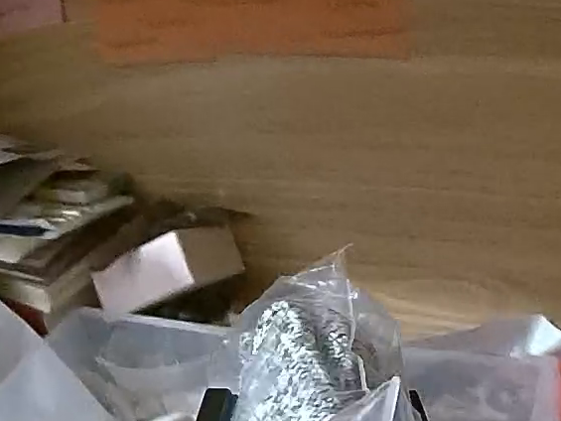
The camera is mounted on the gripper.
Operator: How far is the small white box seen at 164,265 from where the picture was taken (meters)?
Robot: 0.355 m.
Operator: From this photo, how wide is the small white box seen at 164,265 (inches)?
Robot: 1.5 in.
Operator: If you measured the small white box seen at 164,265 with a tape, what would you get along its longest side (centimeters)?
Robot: 9.7 cm.
